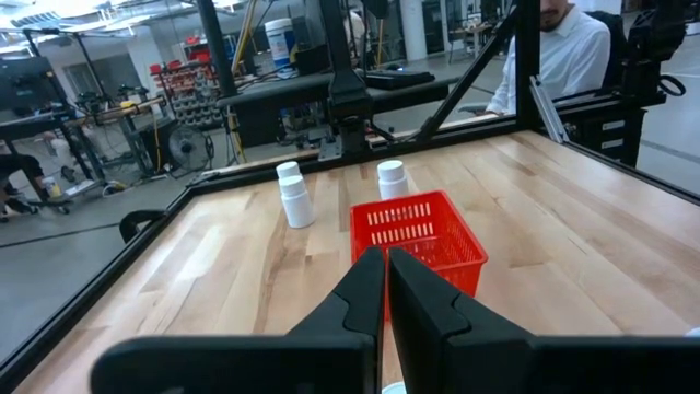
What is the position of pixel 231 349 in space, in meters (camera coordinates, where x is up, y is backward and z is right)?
(-0.015, -0.035, -0.012)

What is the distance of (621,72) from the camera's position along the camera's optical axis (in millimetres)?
839

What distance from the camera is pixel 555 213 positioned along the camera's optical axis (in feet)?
1.399

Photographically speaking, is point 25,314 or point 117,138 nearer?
point 25,314

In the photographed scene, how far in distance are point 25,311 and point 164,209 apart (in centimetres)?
186.5

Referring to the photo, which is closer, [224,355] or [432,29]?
[224,355]

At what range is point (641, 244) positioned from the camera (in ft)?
1.149

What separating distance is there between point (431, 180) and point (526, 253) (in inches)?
9.90

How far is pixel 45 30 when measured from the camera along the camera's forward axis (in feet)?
10.974

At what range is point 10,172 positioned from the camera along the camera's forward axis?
9.631 ft

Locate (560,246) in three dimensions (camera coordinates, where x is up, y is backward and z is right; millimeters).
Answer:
(-48, -368, 217)

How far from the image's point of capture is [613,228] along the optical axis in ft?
1.244

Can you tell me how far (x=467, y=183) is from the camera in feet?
1.829

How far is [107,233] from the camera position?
2477 mm

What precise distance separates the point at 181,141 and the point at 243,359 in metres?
3.659

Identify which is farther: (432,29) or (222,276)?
(432,29)

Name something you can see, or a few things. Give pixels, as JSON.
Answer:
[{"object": "white shirt", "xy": [558, 49]}]

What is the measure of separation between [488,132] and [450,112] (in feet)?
0.299
